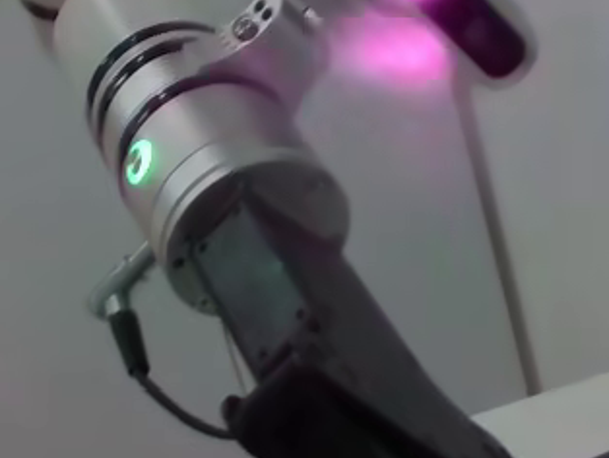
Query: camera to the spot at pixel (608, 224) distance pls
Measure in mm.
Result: Around 1059 mm.
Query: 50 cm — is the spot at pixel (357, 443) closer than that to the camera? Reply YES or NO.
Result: YES
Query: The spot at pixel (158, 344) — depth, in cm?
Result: Around 151.1 cm.
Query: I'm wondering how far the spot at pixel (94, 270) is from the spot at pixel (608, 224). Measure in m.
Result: Roughly 0.682 m in a straight line.
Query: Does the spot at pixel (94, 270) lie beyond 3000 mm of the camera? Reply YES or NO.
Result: NO
